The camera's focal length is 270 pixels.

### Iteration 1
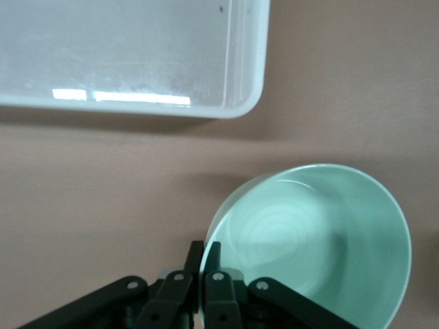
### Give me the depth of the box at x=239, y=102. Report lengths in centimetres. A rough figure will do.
13 centimetres

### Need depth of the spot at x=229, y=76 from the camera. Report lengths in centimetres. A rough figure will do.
21 centimetres

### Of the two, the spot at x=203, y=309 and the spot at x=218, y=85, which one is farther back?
the spot at x=218, y=85

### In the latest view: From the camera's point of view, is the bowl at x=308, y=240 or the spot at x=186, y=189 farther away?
the spot at x=186, y=189


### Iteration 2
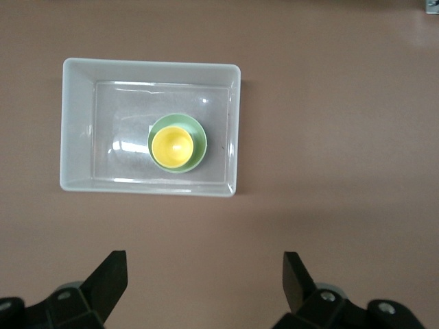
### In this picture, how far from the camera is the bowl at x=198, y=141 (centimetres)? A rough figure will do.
55 centimetres

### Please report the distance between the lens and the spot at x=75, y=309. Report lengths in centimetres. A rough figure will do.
10 centimetres

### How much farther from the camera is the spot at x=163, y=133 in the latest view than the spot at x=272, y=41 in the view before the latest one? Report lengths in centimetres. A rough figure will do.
28 centimetres

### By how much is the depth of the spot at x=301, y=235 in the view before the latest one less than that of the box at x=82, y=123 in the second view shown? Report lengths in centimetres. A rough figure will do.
36 centimetres

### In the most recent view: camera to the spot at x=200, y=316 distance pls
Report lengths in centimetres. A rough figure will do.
59 centimetres

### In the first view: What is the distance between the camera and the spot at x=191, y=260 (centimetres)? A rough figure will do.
14 centimetres

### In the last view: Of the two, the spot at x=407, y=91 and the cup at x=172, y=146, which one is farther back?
the spot at x=407, y=91

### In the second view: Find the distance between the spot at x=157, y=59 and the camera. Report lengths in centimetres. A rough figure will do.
57 centimetres

